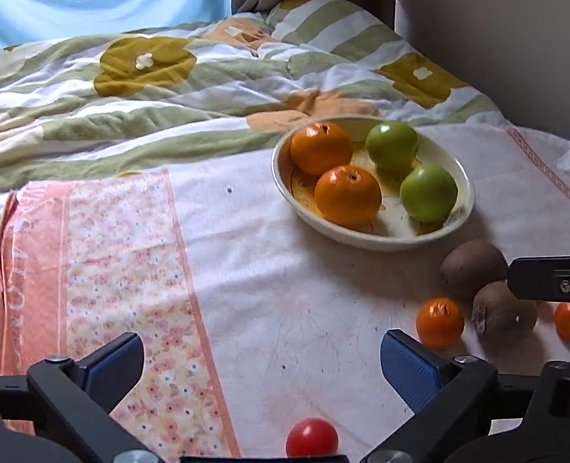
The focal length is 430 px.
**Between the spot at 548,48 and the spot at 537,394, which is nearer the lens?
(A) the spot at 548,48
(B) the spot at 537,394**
B

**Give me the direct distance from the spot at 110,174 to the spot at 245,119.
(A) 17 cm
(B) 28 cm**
B

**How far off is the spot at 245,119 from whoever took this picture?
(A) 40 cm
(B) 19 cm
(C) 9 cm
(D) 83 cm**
D

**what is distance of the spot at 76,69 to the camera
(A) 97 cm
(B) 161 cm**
A

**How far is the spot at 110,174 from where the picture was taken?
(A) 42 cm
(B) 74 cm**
B

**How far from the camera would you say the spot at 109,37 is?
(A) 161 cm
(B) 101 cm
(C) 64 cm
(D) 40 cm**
B

